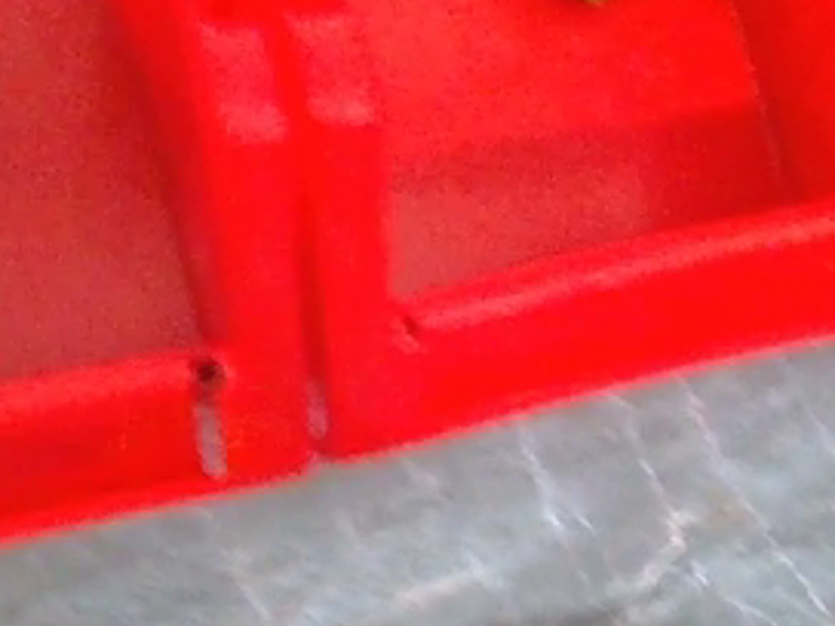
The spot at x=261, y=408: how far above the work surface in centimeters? ~4.4 cm
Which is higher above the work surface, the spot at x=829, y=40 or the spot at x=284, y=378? the spot at x=284, y=378
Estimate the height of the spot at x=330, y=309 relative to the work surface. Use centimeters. ~5.8 cm
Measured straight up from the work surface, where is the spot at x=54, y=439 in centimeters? ~4.2 cm
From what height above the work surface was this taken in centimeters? ~21.8 cm
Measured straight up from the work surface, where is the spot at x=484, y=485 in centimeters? ~0.0 cm
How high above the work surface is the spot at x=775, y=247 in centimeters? ~4.6 cm
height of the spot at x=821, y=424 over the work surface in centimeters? ~0.0 cm
